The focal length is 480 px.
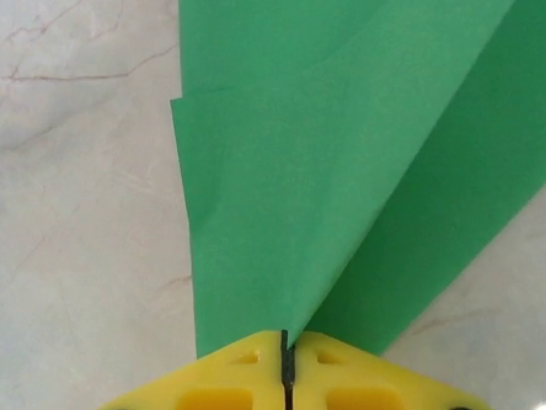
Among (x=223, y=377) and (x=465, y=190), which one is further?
(x=465, y=190)

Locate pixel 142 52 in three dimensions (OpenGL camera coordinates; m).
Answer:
(-0.031, 0.036, -0.112)

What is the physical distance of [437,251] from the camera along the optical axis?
98mm

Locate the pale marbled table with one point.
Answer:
[21, 187]

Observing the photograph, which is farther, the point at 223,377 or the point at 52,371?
the point at 52,371

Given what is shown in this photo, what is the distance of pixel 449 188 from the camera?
97 mm

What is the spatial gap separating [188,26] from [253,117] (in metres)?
0.027

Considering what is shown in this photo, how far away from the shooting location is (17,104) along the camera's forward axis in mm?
118

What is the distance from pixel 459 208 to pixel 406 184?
0.012m

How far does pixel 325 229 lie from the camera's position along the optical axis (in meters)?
0.102

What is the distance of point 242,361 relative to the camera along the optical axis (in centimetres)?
7.9

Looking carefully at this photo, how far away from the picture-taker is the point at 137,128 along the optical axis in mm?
112

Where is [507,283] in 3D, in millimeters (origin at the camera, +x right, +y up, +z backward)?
(47, -16, -96)

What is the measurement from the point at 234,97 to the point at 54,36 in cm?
4.9

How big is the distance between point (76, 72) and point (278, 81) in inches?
1.96

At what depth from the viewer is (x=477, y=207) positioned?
0.317 feet

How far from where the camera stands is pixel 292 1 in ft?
0.345
